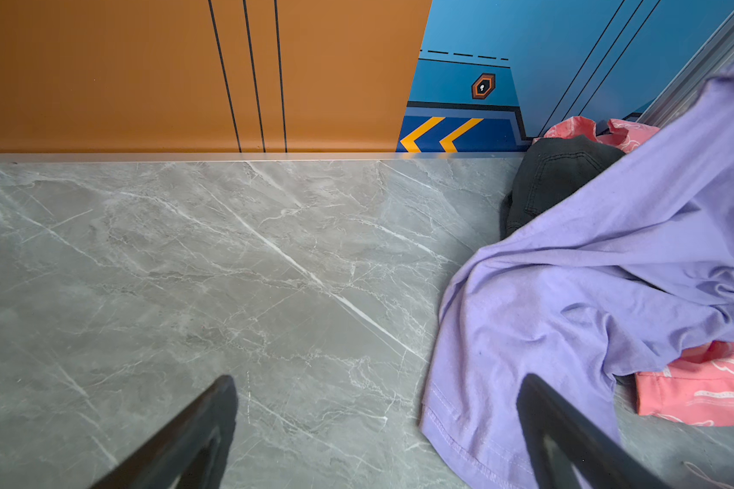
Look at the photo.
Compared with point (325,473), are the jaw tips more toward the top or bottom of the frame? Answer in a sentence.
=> The jaw tips are closer to the top edge than point (325,473).
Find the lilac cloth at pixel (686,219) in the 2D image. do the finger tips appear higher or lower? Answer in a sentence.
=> In the 2D image, the finger tips appear lower than the lilac cloth at pixel (686,219).
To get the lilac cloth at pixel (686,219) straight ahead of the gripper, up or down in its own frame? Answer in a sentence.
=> In the tool frame, the vertical direction toward the lilac cloth at pixel (686,219) is down.
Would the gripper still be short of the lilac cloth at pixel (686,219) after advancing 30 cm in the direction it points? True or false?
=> false
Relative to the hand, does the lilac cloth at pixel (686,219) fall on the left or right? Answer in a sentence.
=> In the photo, the lilac cloth at pixel (686,219) is found to the right of the gripper.
